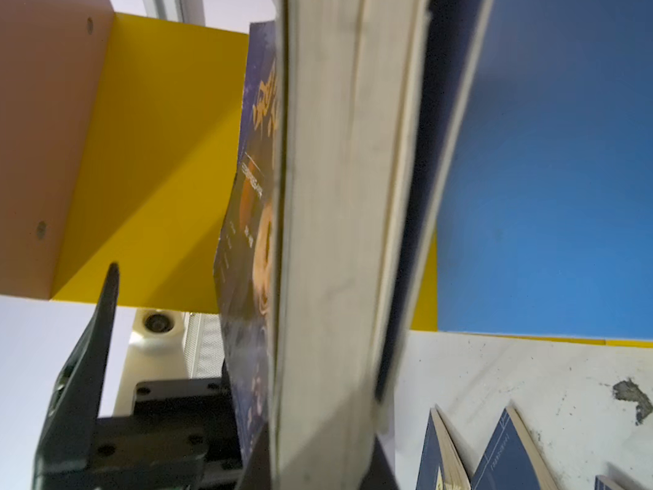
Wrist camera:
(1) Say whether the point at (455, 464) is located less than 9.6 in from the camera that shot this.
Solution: no
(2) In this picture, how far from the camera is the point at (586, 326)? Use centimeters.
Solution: around 16.1 cm
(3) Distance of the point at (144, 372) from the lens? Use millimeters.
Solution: around 274 mm
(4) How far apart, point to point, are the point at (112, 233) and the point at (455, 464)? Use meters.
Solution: around 0.470 m
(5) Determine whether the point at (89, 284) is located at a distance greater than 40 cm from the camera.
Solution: no
